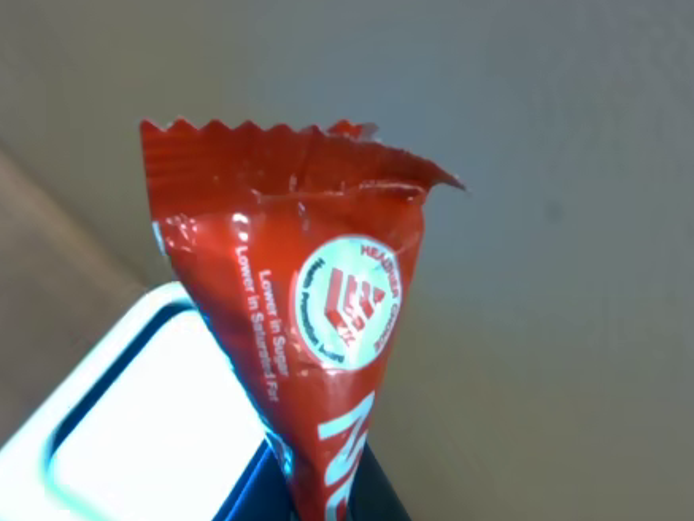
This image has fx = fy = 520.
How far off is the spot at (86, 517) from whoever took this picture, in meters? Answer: about 0.170 m
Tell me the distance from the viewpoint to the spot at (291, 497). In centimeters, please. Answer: about 6.6 cm
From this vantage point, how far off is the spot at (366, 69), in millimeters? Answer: about 200 mm
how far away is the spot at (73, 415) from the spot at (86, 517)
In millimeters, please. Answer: about 35 mm
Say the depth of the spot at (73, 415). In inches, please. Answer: about 7.0 in
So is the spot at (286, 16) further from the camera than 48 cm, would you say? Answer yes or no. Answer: no
